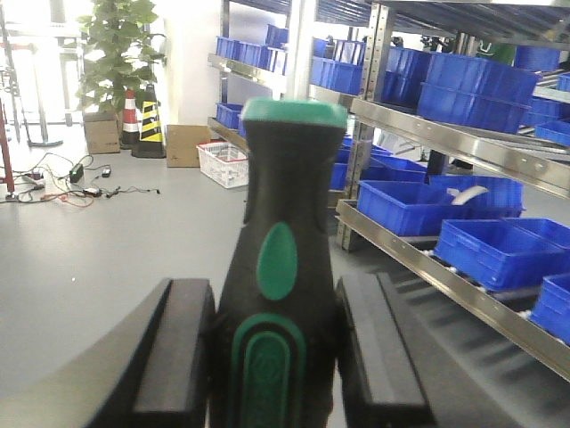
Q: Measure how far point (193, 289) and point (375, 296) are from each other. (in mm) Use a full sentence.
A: A string stretched from point (193, 289) to point (375, 296) would measure 42 millimetres.
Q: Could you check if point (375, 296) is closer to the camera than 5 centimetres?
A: no
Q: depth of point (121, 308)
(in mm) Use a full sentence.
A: The camera is separated from point (121, 308) by 1890 millimetres.
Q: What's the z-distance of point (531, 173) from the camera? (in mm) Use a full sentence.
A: Point (531, 173) lies at roughly 1380 millimetres from the camera.
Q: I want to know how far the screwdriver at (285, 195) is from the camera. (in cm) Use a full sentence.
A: The screwdriver at (285, 195) appears at a camera distance of 10.1 centimetres.
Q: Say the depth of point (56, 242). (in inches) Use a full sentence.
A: From the lens, point (56, 242) is about 92.4 inches away.
